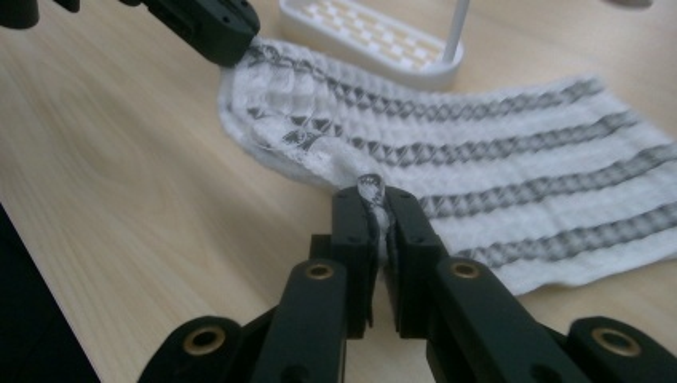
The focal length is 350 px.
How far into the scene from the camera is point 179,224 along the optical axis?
0.193 meters

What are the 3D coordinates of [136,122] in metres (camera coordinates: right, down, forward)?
(-0.140, -0.048, 0.241)

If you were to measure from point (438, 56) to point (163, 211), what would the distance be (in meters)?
0.212

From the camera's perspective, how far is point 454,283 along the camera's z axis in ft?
0.214

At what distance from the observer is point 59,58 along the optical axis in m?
0.286

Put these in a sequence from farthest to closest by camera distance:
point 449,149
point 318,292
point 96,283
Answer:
point 449,149 > point 96,283 > point 318,292

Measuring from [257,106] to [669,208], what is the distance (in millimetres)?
223

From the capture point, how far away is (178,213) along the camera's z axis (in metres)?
0.197

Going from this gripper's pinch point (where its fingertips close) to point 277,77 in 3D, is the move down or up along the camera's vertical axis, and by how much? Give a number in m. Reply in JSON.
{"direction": "up", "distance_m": 0.058}

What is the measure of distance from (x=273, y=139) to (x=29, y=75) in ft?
0.893

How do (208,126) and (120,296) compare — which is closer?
(120,296)

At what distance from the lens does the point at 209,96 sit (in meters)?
0.254

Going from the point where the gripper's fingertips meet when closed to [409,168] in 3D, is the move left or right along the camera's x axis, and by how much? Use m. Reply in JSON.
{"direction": "right", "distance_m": 0.032}

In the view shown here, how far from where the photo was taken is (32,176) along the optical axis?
0.706ft

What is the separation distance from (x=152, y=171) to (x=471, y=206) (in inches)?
7.53

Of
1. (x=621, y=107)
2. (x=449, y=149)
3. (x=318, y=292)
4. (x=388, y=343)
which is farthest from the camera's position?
(x=621, y=107)

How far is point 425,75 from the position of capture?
23.8 centimetres

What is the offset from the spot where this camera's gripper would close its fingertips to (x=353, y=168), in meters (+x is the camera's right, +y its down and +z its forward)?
(-0.004, -0.014, 0.005)

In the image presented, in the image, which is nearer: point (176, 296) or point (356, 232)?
point (356, 232)

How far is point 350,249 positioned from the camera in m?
0.074

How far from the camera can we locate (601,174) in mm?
204

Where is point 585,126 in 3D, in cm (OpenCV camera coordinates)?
(16.2, -4.2, 22.6)

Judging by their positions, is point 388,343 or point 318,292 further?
point 388,343

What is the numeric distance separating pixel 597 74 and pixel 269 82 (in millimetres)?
247

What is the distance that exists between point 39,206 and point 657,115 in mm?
394

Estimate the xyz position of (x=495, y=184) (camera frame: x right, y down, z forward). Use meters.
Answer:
(0.090, -0.004, 0.199)

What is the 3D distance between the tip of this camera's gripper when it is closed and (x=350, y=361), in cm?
7.9
